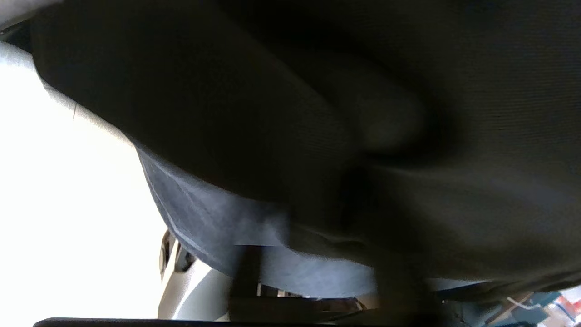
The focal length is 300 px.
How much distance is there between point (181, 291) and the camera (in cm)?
69.1

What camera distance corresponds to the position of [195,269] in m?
0.667

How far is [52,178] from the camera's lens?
27.56 inches

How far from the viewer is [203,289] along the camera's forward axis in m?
0.658
